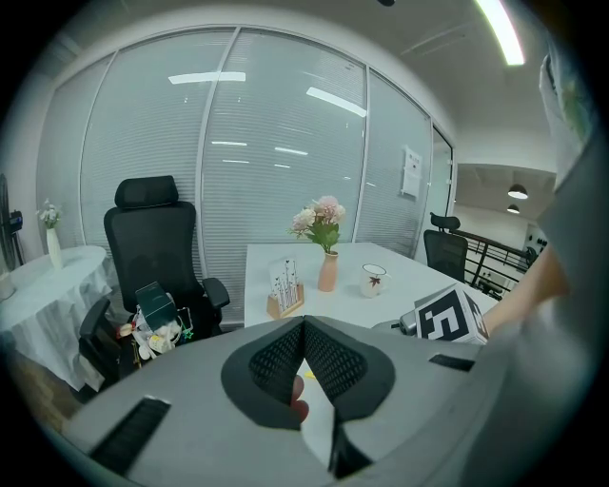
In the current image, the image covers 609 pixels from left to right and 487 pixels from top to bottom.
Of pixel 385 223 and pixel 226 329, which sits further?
pixel 385 223

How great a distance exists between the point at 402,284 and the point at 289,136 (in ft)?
3.303

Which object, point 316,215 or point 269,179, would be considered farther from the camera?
point 269,179

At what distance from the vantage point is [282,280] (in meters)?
0.348

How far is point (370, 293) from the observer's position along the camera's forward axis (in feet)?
1.407

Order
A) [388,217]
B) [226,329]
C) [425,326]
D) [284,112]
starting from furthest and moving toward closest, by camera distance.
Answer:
[388,217] → [226,329] → [284,112] → [425,326]

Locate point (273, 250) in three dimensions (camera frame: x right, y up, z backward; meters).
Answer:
(-0.174, -0.043, -0.804)

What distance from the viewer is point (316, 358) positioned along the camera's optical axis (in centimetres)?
7.8

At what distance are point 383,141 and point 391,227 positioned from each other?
814 mm

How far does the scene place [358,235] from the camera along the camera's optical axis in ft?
3.831

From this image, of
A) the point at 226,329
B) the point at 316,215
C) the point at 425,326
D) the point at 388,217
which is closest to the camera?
the point at 425,326

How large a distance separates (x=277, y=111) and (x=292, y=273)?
954mm

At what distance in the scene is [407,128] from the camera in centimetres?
104.7

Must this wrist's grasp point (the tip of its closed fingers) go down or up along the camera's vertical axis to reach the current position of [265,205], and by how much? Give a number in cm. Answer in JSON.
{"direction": "up", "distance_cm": 28.2}

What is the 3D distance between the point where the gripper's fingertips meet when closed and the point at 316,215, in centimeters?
30.9

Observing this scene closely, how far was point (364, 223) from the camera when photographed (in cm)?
115.8

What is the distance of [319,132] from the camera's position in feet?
2.675

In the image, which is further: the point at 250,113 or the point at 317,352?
the point at 250,113

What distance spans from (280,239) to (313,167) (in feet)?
1.714

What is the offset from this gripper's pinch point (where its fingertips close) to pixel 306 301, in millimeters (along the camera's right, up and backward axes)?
(0, -120, -301)

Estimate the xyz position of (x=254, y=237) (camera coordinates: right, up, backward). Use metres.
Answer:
(-0.315, 0.036, -0.885)

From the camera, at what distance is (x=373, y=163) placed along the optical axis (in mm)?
1023

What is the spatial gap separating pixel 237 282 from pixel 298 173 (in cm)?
84.1

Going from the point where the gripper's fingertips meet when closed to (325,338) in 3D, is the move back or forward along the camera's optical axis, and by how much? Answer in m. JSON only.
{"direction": "back", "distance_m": 0.038}

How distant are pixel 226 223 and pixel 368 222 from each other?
3.566 ft

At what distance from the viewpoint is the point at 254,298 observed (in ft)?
1.301

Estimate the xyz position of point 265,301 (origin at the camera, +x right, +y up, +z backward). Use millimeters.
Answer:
(-112, -169, -387)
